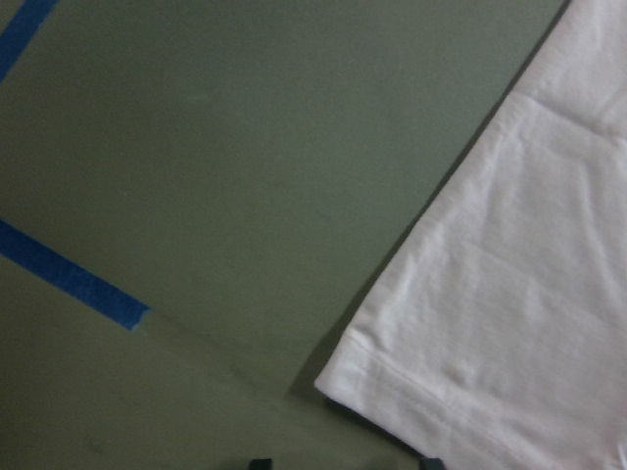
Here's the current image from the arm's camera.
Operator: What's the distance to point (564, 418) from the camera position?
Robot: around 163 mm
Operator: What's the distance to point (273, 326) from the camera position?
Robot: around 162 mm
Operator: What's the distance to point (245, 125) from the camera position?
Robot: around 168 mm
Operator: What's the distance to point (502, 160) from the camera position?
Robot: around 171 mm
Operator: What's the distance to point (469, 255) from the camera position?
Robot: around 167 mm
